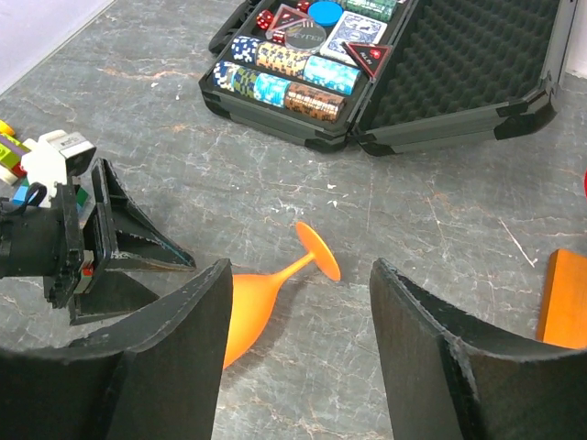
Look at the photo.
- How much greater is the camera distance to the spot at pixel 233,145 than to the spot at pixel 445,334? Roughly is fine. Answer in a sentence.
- Along the optical axis, the spot at pixel 233,145 lies beyond the spot at pixel 445,334 by 0.46 m.
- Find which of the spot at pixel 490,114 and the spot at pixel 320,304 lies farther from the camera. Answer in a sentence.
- Depth comparison of the spot at pixel 490,114 and the spot at pixel 320,304: the farther is the spot at pixel 320,304.
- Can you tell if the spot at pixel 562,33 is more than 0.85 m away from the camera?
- no
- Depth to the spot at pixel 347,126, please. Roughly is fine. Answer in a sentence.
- The camera sees the spot at pixel 347,126 at a depth of 0.48 m.
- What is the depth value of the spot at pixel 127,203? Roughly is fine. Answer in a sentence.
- The image puts the spot at pixel 127,203 at a depth of 0.34 m.
